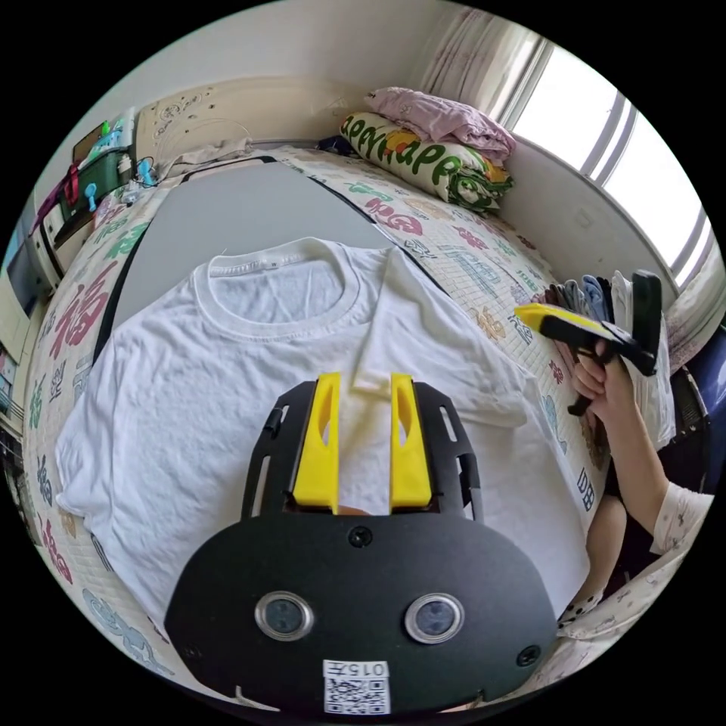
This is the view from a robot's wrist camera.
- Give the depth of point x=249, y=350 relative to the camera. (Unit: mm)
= 182
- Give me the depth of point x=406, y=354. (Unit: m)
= 0.219
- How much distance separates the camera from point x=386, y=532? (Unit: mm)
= 46
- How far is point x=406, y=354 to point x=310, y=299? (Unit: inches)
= 4.8
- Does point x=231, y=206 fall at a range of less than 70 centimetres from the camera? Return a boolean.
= true
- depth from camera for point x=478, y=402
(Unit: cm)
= 21.1
